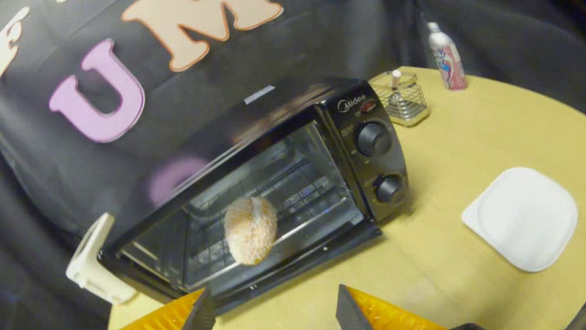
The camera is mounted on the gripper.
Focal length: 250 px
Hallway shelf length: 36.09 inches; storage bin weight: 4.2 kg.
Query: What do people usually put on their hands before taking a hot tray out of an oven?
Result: Oven mitts.
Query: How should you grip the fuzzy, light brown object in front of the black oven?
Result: Gently, without squashing it.
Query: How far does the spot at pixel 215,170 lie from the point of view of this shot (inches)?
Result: 7.4 in.
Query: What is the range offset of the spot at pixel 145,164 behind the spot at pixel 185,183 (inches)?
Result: 18.4 in.
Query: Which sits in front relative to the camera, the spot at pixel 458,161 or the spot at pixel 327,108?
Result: The spot at pixel 327,108.
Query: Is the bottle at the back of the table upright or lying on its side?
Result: Upright.
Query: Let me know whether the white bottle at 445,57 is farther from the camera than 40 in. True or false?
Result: False.
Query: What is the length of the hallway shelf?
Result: The hallway shelf is 36.09 inches long.
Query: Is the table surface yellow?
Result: Yes, the table surface is yellow.
